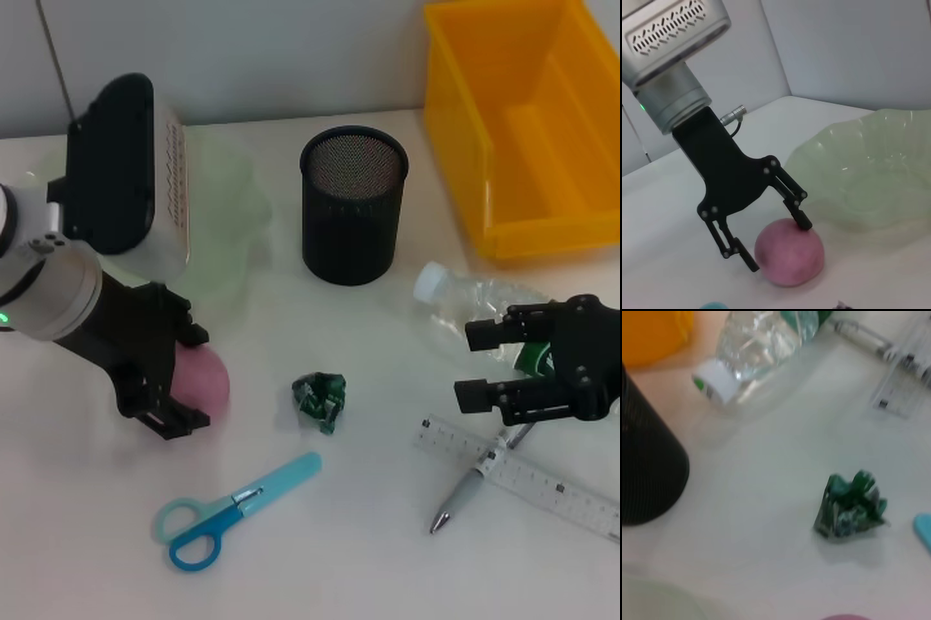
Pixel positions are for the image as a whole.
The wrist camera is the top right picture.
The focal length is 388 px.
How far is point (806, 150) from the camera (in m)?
0.515
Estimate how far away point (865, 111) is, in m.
0.694
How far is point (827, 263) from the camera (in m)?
0.394
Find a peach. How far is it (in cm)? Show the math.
Position in the image: (793, 253)
Endpoints: (774, 221), (804, 283)
Apparent span = sqrt((804 - 774)**2 + (283 - 221)**2) = 69 px
Actual span ~ 6.4 cm
Depth = focal length * actual span / apparent span = 388 * 6.4 / 69 = 36.0 cm
